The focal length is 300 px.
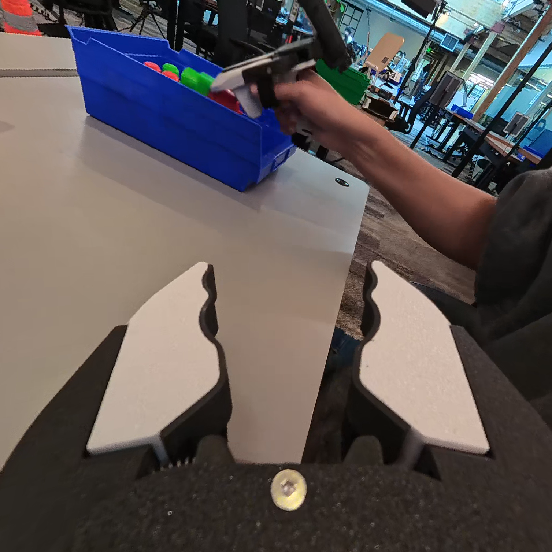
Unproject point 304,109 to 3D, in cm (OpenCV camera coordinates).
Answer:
(4.0, -22.6, 40.6)

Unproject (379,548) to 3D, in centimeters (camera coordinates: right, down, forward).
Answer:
(1.5, 3.9, 4.1)

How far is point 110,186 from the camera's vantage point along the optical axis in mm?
361

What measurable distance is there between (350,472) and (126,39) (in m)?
0.643

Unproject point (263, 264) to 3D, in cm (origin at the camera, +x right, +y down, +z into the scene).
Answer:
(-1.3, -1.3, 34.6)

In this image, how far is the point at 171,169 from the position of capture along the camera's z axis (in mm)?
439

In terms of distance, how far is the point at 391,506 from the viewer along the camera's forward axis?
0.147 feet

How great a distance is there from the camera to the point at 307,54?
372 mm

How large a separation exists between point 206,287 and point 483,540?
0.314 ft

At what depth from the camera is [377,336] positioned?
0.272ft

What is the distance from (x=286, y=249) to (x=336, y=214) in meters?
0.178

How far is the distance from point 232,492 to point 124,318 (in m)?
0.222

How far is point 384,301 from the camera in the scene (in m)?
0.097

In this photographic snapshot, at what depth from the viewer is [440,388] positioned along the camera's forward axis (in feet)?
0.220

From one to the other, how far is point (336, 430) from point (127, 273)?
0.240 meters

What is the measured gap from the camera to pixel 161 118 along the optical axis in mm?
427

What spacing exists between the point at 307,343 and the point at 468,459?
0.229 metres

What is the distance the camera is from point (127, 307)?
0.249 metres
